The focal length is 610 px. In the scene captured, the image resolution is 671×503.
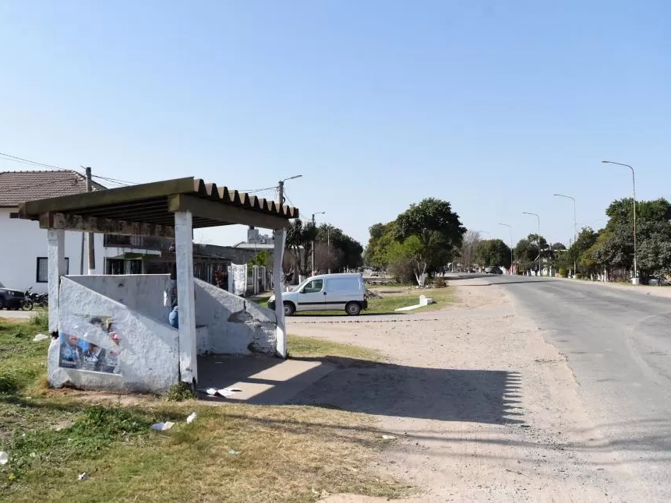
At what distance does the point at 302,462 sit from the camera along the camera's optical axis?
580cm

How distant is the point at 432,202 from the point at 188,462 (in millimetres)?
68648

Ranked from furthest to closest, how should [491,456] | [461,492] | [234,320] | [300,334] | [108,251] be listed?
[108,251], [300,334], [234,320], [491,456], [461,492]

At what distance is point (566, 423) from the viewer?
7790 millimetres

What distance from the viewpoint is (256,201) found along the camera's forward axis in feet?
33.6

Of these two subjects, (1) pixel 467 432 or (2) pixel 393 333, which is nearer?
(1) pixel 467 432

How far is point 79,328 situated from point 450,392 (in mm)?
5696

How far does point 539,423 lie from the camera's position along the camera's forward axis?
25.5 ft

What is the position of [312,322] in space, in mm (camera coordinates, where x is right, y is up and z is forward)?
(-892, -2719, 23260)

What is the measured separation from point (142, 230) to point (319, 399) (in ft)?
18.4

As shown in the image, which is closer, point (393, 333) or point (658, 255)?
point (393, 333)

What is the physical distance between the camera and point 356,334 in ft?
61.3

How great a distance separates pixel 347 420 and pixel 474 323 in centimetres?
1513

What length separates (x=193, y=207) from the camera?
8697mm

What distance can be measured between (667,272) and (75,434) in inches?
2382

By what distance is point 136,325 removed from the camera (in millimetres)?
8629

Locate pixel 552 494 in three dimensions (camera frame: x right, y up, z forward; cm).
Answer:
(184, -206, 518)

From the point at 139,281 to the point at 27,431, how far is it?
593 centimetres

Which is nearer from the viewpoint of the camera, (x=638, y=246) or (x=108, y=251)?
(x=108, y=251)

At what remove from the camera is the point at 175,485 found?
5.03 m

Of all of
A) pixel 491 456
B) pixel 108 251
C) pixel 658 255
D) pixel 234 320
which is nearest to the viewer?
pixel 491 456

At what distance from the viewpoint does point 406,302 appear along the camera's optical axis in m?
35.1

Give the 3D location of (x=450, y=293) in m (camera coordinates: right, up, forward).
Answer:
(8.09, -2.93, 42.90)
